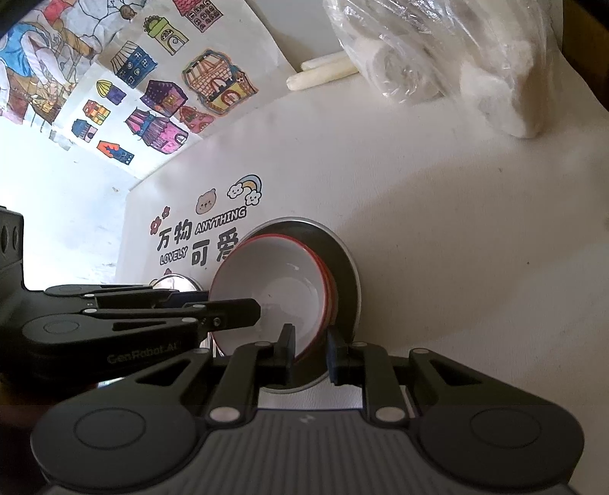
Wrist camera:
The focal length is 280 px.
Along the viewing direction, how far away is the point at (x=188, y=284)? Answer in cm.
28.8 cm

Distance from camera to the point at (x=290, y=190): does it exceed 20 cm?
yep

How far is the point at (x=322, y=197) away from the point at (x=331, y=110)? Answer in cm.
11.7 cm

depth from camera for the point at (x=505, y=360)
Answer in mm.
152 mm

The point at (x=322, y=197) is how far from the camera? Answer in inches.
10.5 in

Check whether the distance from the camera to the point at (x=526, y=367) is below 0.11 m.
nope

